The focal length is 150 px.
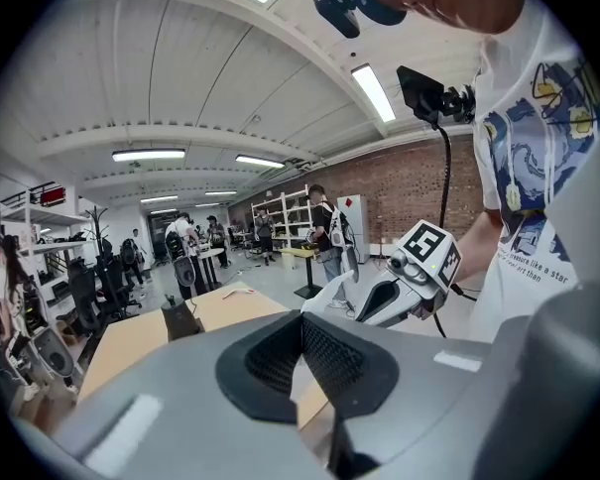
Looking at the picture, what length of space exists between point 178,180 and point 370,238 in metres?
5.62

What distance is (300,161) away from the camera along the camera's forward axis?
4038 millimetres

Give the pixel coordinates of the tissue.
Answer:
[325, 291]

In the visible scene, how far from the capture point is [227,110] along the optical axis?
162.2 centimetres

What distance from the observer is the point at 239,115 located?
181.1cm

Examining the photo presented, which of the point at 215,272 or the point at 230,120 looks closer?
the point at 230,120

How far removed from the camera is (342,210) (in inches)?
127.55

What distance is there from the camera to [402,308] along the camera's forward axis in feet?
0.58

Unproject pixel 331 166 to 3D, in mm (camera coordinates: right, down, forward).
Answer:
(873, -2041, 3833)

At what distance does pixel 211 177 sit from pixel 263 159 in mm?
2040

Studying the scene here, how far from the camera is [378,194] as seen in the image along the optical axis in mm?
3213

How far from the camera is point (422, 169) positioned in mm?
2469

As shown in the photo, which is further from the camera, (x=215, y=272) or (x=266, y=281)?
(x=215, y=272)

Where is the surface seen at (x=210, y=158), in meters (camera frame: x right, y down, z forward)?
(-2.112, -1.944, 2.982)

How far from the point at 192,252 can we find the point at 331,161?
3.71 meters

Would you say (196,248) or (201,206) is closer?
(196,248)

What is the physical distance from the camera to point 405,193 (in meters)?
2.82

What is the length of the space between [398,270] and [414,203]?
351.8 cm
